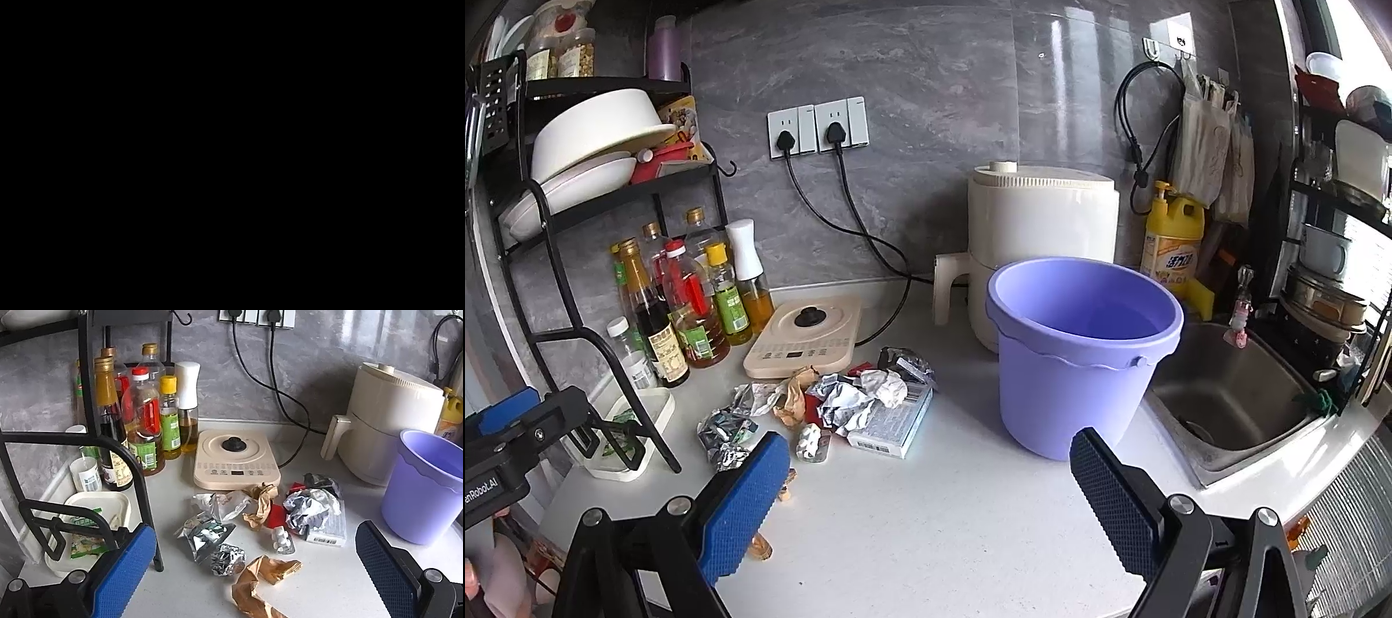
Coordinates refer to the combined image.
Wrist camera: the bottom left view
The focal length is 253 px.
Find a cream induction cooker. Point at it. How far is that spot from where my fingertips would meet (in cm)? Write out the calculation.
Where the fingertips would meet: pixel (254, 520), depth ~ 13.1 cm
Cream induction cooker: pixel (236, 458), depth ~ 53.5 cm
Forward = object depth - fingertip depth = 53.5 - 13.1 = 40.4 cm
Right of the fingertips ~ -3.7 cm
Down from the fingertips ~ -2.7 cm
Distance = sqrt(forward**2 + right**2 + down**2) = sqrt(40.4**2 + (-3.7)**2 + (-2.7)**2) = 40.7 cm
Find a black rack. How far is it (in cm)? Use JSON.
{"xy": [82, 314], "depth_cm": 14.6}
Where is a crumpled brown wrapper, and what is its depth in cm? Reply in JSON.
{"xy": [247, 592], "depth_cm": 27.3}
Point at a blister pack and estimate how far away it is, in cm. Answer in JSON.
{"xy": [282, 540], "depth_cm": 35.6}
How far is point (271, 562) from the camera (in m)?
0.306
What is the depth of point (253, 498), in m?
0.410
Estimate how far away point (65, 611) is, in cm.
4.6
